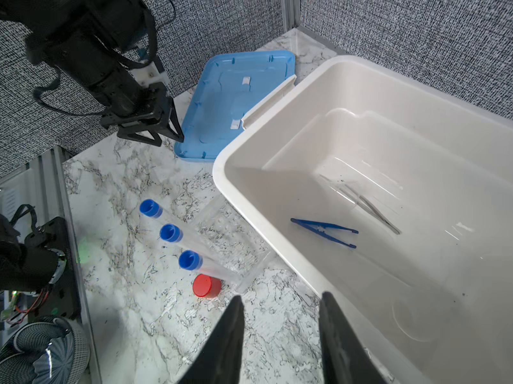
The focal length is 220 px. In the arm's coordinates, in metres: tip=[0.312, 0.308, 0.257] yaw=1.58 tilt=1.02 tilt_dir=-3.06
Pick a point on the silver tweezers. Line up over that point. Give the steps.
Silver tweezers: at (379, 218)
Going straight down, the gripper lands at: (295, 319)
Offset right in the picture ≈ 0.144 m
Offset up in the picture ≈ 0.131 m
Picture right, in the arm's axes = (cos(yaw), sin(yaw)) = (cos(1.58), sin(1.58)) = (-0.009, 1.000)
Picture up, in the arm's axes = (-sin(yaw), cos(yaw)) = (-1.000, -0.009)
Move = offset right · picture right + offset up · picture up = 0.144 · (-0.009, 1.000) + 0.131 · (-1.000, -0.009) = (-0.132, 0.143) m
New position = tip + move = (0.312, 0.308) + (-0.132, 0.143) = (0.180, 0.451) m
Distance to move = √((-0.132)² + 0.143²) = 0.195 m
Lined up to begin with (within 0.02 m)? 0.195 ≥ 0.02, so no
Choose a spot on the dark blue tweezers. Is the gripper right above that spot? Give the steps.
Dark blue tweezers: at (312, 223)
Going straight down, the gripper lands at: (295, 319)
Offset right in the picture ≈ 0.035 m
Offset up in the picture ≈ 0.128 m
Picture right, in the arm's axes = (cos(yaw), sin(yaw)) = (cos(1.58), sin(1.58)) = (-0.009, 1.000)
Picture up, in the arm's axes = (-sin(yaw), cos(yaw)) = (-1.000, -0.009)
Move = offset right · picture right + offset up · picture up = 0.035 · (-0.009, 1.000) + 0.128 · (-1.000, -0.009) = (-0.128, 0.034) m
New position = tip + move = (0.312, 0.308) + (-0.128, 0.034) = (0.184, 0.342) m
Distance to move = √((-0.128)² + 0.034²) = 0.132 m
Lined up (within 0.02 m)? 0.132 ≥ 0.02, so no
